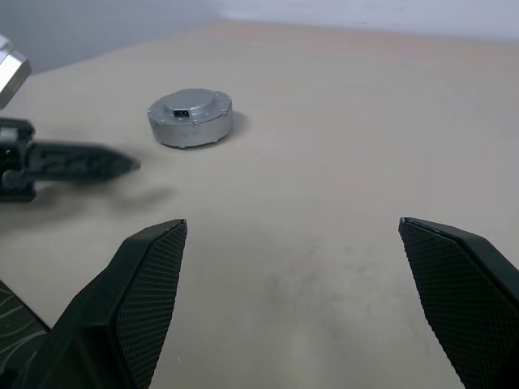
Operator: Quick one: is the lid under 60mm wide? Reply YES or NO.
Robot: NO
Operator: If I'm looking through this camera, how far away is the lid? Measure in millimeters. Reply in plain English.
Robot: Its depth is about 309mm.
